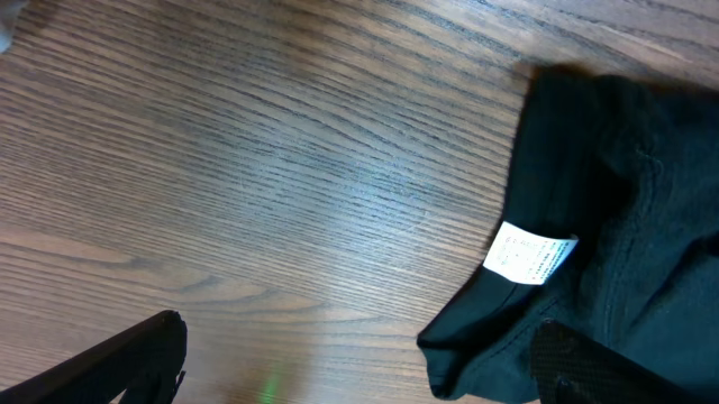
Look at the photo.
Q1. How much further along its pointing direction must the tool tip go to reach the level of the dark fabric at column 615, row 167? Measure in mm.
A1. 59 millimetres along the approach axis.

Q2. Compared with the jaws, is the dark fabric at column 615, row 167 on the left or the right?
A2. Right, as far as I can tell.

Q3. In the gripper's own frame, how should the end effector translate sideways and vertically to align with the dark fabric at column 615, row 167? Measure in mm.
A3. Move the gripper 97 millimetres to the right and 24 millimetres up.

